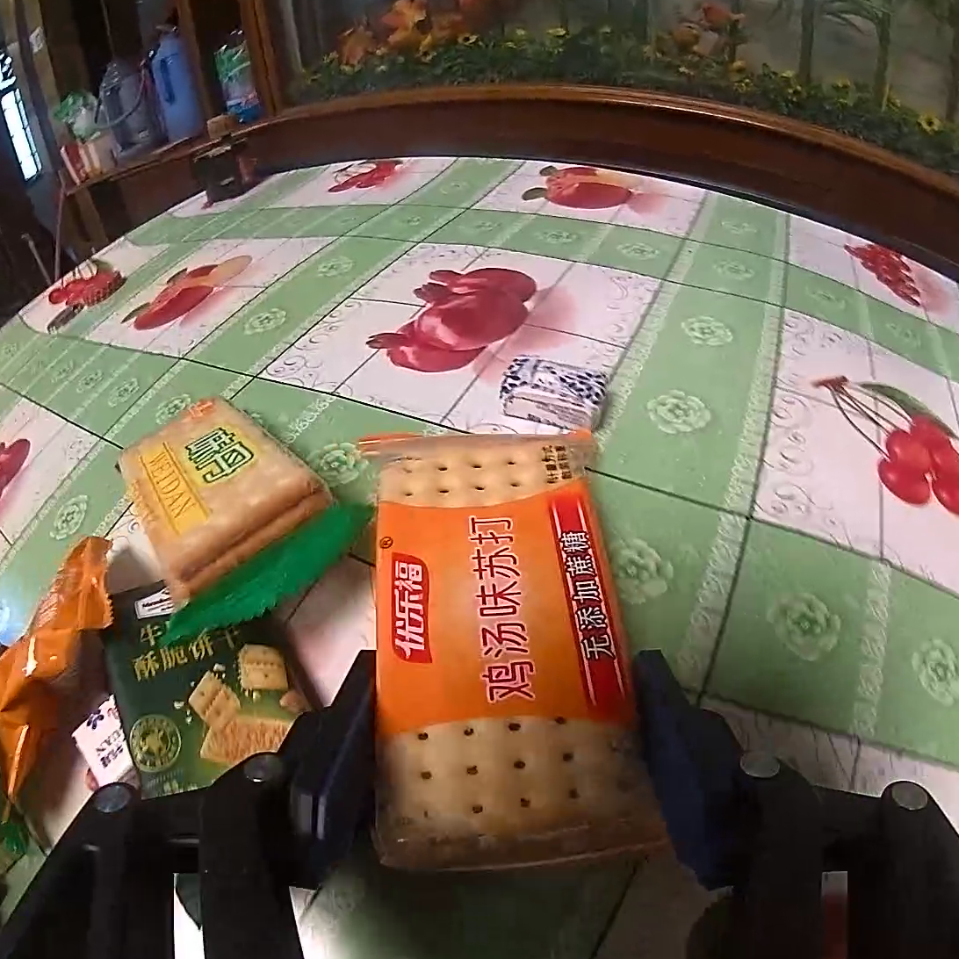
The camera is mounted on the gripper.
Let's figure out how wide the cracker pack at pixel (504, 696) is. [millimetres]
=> Roughly 54 mm.
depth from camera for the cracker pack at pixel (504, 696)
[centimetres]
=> Its depth is about 10.6 cm.
